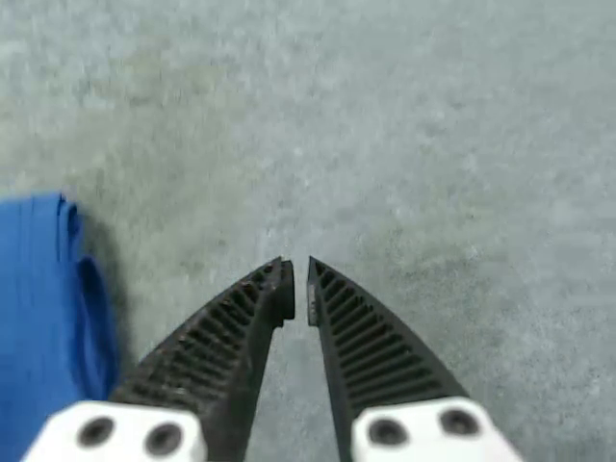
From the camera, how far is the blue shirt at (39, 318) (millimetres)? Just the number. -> 175
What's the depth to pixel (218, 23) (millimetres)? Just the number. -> 293
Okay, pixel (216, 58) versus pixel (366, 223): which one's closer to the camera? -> pixel (366, 223)
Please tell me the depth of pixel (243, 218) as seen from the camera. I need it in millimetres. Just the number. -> 234
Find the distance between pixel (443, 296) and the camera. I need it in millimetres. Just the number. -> 230
